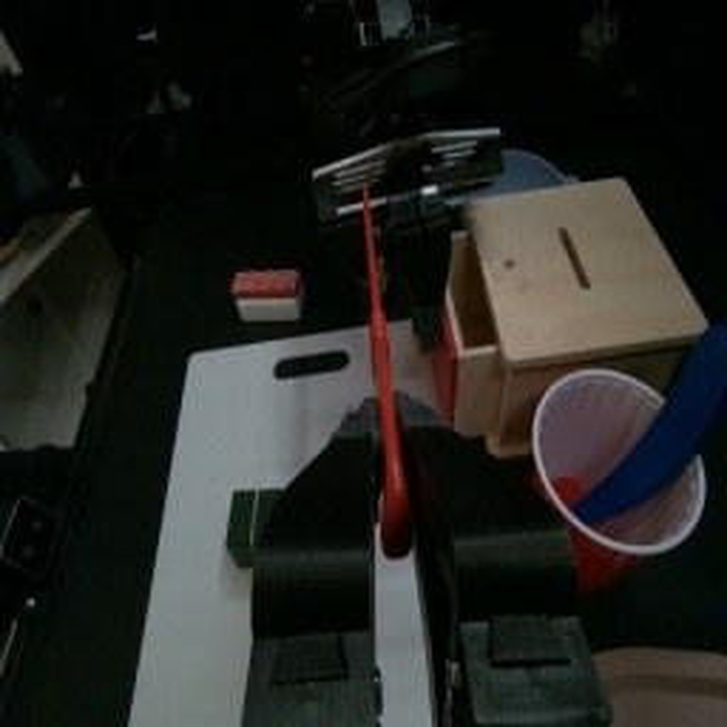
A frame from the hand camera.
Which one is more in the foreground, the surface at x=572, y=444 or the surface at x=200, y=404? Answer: That's the surface at x=572, y=444.
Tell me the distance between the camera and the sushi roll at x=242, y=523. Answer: The sushi roll at x=242, y=523 sits about 34.6 centimetres away.
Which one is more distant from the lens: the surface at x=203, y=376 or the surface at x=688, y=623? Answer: The more distant is the surface at x=203, y=376.
